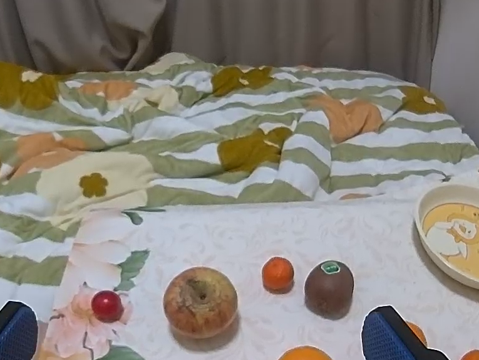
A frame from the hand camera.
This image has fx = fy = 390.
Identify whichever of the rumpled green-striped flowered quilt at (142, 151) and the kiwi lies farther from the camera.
the rumpled green-striped flowered quilt

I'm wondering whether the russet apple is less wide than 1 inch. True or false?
false

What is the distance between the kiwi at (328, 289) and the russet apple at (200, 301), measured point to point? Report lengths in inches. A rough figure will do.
5 inches

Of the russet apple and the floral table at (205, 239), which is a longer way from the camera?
the floral table

